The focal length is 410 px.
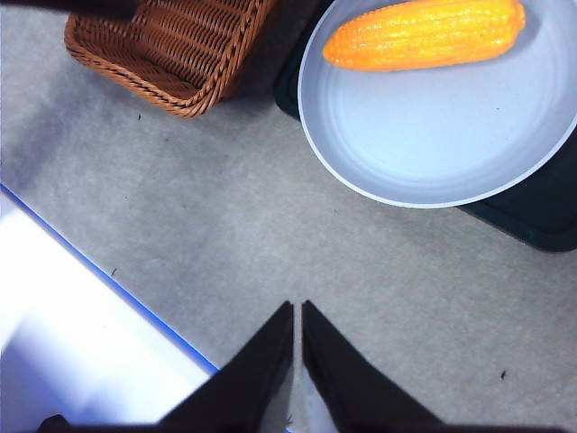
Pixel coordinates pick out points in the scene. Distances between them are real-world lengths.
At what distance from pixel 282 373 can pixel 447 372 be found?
237mm

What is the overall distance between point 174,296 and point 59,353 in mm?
148

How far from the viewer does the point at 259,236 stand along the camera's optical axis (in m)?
0.35

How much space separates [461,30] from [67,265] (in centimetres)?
42.0

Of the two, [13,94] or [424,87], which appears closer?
[424,87]

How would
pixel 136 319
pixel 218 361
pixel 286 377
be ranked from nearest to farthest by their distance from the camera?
pixel 286 377 → pixel 218 361 → pixel 136 319

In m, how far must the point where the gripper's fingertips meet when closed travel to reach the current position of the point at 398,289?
0.20

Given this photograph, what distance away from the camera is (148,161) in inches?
16.08

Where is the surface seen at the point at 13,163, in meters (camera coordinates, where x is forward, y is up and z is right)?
(0.479, 0.061, -0.332)

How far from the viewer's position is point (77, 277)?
0.42 metres

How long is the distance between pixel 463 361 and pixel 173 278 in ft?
0.83

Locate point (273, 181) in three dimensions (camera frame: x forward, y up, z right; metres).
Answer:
(0.356, 0.029, -0.019)

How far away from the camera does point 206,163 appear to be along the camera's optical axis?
0.38 m

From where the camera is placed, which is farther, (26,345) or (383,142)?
(26,345)

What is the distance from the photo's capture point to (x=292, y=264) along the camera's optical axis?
339 millimetres

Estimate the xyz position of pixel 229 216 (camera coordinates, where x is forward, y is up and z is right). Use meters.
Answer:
(0.367, -0.001, -0.060)

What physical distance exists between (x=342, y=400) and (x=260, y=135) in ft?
1.04

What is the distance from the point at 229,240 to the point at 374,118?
16.3 centimetres

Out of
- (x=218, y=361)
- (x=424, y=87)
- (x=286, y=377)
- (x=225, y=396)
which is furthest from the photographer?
(x=218, y=361)

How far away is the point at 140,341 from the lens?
381 millimetres

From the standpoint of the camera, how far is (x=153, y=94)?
337mm

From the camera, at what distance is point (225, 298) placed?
0.36 metres

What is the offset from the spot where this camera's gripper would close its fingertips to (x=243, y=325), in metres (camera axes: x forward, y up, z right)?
(0.224, -0.064, -0.045)

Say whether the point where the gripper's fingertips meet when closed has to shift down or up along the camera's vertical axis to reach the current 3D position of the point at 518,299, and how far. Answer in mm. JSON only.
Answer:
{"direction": "down", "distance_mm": 28}

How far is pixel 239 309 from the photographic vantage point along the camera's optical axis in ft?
1.15

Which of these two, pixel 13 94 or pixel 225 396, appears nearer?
pixel 225 396

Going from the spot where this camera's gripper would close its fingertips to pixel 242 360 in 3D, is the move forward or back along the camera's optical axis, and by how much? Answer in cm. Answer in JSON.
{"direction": "back", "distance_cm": 3.8}
